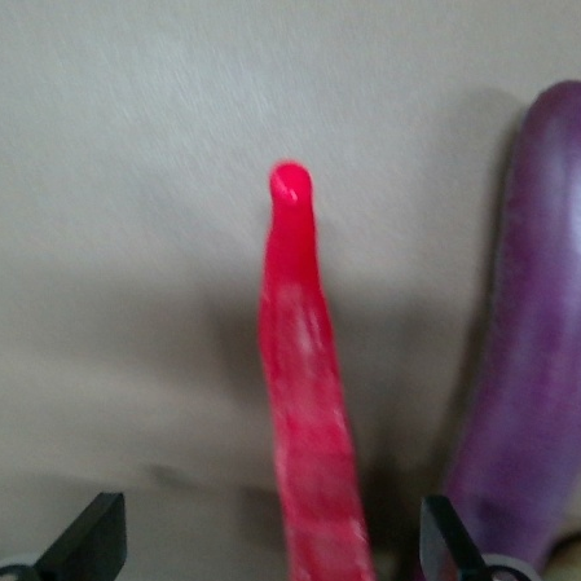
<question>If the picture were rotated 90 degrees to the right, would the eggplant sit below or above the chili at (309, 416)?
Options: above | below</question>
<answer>below</answer>
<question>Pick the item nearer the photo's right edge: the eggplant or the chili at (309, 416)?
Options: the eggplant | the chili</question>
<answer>the eggplant</answer>
